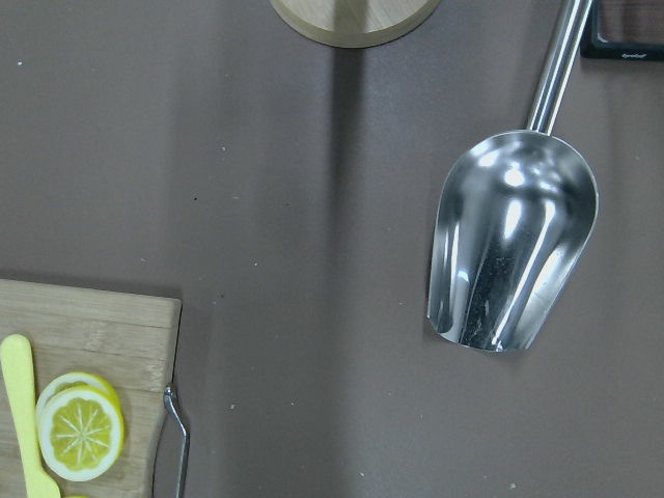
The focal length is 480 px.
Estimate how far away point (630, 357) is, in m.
0.33
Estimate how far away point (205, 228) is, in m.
0.36
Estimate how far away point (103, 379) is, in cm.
33.4
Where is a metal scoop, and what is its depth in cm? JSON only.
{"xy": [515, 240], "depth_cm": 31.6}
